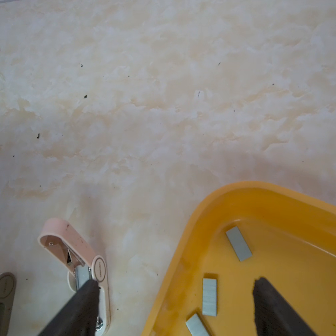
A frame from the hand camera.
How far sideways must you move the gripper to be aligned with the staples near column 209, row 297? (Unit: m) 0.033 m to the right
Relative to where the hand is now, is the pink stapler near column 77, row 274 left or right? left
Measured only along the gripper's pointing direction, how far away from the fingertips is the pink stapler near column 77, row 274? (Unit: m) about 0.082 m
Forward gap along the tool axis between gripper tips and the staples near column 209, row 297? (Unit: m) about 0.064 m
